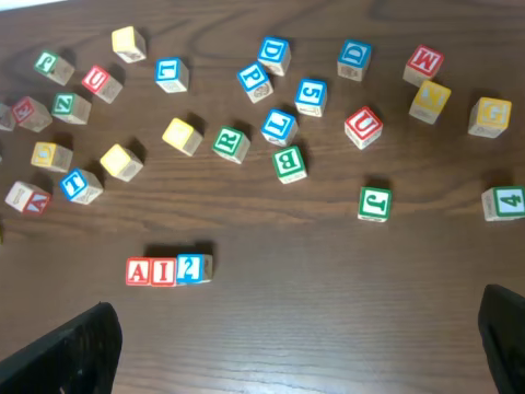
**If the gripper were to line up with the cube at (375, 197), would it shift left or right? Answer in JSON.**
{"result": "right"}

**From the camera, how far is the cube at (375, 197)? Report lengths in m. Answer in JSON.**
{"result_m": 0.366}

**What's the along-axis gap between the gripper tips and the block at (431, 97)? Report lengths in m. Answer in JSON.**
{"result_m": 0.314}

